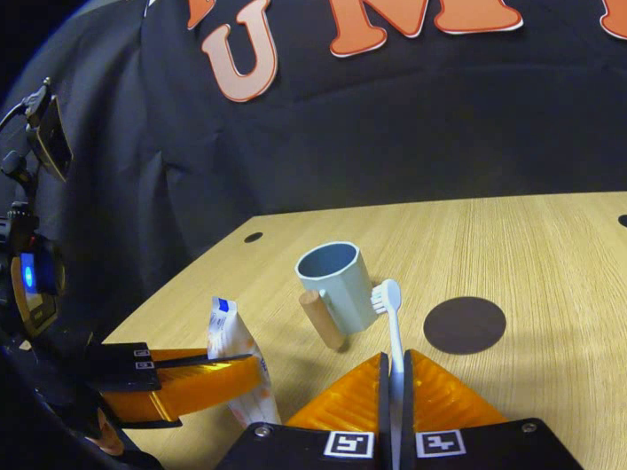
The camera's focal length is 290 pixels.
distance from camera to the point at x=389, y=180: 55.6 cm.
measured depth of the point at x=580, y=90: 23.2 cm.
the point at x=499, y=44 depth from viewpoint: 27.2 cm.
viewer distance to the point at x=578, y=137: 28.3 cm.
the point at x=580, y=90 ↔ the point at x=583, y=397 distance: 48.2 cm.
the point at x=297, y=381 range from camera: 26.0 cm.
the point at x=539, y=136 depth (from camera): 33.0 cm.
